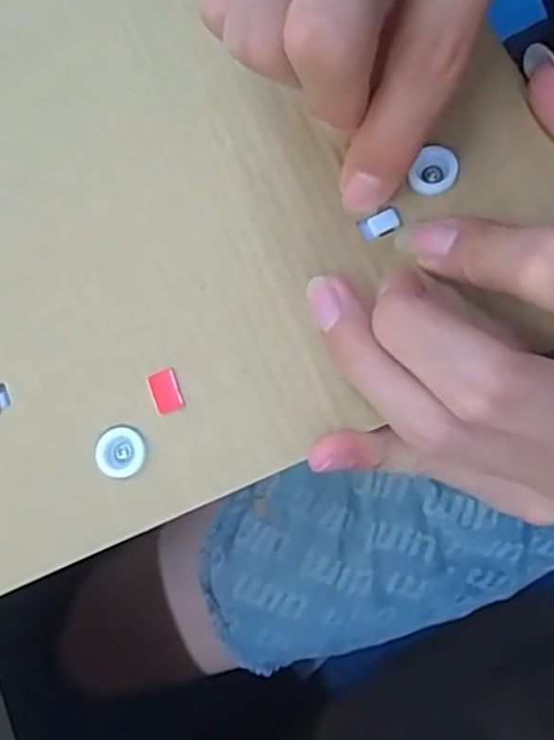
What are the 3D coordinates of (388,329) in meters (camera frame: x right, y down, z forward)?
(0.025, -0.009, 0.152)

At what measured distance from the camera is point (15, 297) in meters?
0.19

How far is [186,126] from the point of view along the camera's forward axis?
0.635ft

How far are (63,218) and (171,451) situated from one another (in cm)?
7.6

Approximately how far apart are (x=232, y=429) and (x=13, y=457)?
0.198 feet

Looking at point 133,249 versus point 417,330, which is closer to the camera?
point 417,330

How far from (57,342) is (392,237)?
0.10m

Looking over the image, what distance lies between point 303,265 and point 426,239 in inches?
1.28

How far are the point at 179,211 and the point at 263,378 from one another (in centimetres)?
5.4

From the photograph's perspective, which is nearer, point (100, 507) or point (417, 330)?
point (417, 330)

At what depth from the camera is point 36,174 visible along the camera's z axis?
0.662 feet

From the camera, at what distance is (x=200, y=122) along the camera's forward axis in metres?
0.19

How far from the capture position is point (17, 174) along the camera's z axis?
0.665ft

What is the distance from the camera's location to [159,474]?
0.18m

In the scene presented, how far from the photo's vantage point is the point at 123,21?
206 millimetres

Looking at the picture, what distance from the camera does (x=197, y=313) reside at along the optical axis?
0.602ft

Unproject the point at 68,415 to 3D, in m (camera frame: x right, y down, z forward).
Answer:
(-0.056, 0.012, 0.185)

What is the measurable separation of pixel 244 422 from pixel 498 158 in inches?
3.76

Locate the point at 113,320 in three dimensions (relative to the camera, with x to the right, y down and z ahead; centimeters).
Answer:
(-4.5, -1.4, 18.7)

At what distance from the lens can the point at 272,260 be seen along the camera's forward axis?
0.18 metres
